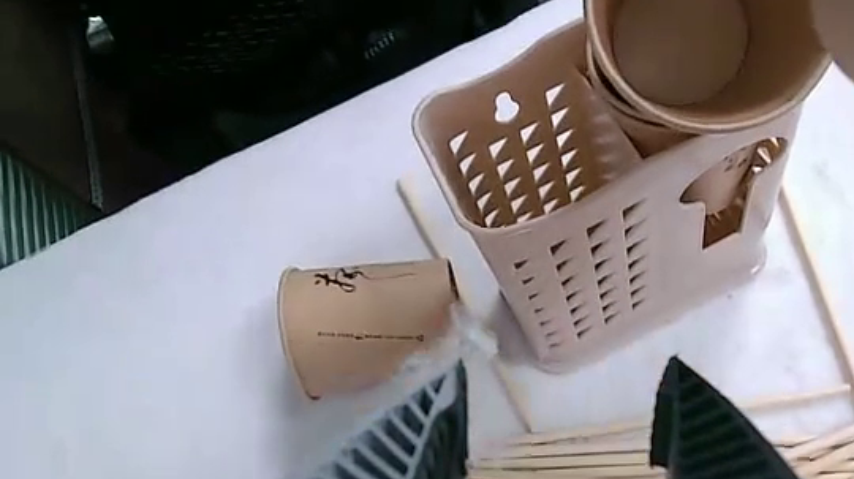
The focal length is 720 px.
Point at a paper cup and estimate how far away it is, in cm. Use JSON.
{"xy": [353, 323], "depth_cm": 34.9}
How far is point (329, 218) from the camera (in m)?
0.426
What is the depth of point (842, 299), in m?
0.357
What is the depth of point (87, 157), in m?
0.915
